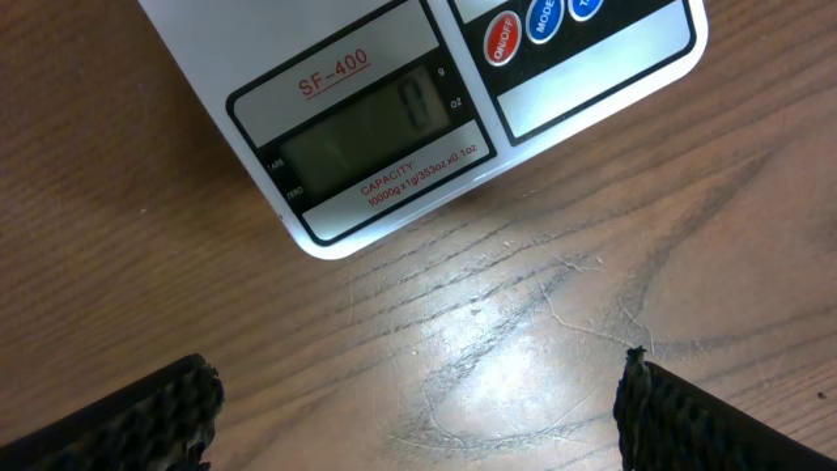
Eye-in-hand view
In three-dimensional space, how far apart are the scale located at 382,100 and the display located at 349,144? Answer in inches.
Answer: About 0.7 inches
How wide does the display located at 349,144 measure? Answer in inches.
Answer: About 0.8 inches
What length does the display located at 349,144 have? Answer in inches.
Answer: About 2.1 inches
